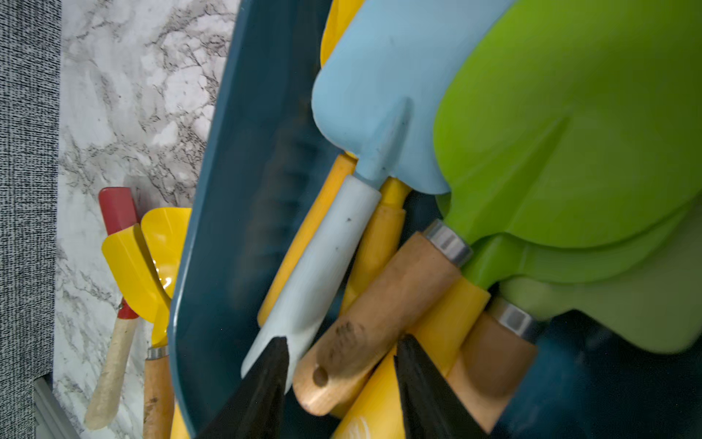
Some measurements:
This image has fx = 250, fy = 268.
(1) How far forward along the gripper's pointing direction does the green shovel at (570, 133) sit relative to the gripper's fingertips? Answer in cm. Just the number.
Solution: 1.8
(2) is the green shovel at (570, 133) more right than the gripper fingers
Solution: yes
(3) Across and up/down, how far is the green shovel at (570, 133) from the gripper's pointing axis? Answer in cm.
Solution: right: 7.2, up: 7.4
